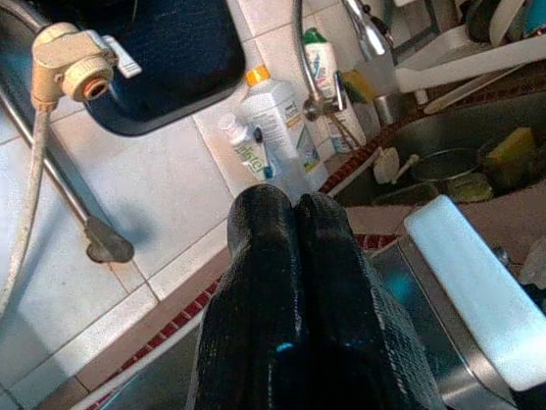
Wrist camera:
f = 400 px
Of the surface at (172,113) and the surface at (309,88), the one with the larger depth is the surface at (309,88).
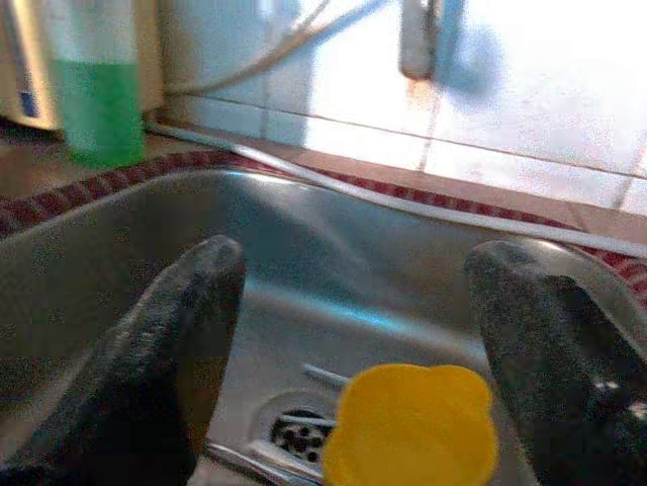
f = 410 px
Of the surface at (26,129) and the surface at (295,470), the one with the larger depth is the surface at (26,129).
